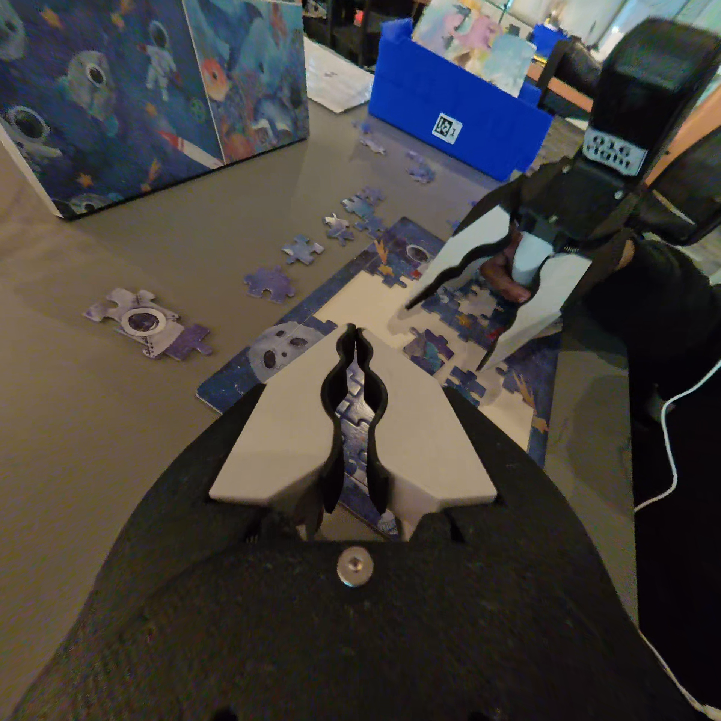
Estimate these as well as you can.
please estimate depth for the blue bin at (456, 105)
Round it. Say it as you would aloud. Forty-seven centimetres
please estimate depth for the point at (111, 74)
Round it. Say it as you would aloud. Twenty centimetres
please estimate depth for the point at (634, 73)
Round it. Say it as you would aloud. Fourteen centimetres
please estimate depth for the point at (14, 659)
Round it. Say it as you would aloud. Ten centimetres
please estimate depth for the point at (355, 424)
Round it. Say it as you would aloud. Nineteen centimetres
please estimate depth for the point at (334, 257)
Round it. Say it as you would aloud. Twenty-eight centimetres
